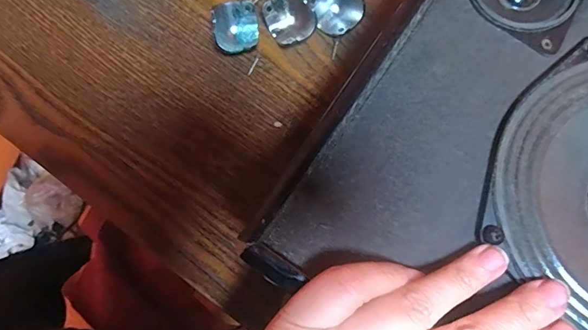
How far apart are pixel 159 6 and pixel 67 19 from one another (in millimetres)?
66

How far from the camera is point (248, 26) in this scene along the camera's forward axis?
28.2cm

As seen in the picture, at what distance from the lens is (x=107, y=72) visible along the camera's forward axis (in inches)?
11.39

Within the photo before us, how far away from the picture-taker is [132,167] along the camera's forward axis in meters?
0.28

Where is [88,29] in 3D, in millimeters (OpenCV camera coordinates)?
(-145, -96, 296)

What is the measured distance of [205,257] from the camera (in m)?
0.26

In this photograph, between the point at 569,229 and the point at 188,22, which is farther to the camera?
the point at 188,22

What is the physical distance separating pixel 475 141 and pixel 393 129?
34 millimetres

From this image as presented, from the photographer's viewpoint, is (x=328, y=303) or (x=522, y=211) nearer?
(x=328, y=303)

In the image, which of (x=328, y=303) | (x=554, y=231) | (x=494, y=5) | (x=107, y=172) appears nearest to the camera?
(x=328, y=303)

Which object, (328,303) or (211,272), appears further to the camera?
(211,272)

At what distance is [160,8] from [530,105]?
0.24 metres

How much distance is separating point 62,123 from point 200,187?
104mm

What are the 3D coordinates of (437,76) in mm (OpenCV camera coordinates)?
(63, -39, 182)

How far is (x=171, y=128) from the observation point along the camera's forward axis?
280mm

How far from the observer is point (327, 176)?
17.4 cm

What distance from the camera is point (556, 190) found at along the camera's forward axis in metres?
0.17

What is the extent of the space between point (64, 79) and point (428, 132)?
9.64 inches

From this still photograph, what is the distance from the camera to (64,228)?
788 millimetres

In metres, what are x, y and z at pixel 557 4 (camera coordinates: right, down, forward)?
(0.119, -0.073, 0.189)

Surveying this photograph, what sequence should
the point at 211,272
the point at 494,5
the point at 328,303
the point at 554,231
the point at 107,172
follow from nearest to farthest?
1. the point at 328,303
2. the point at 554,231
3. the point at 494,5
4. the point at 211,272
5. the point at 107,172

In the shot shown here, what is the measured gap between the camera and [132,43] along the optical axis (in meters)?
0.29

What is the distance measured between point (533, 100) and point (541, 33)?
0.03 m
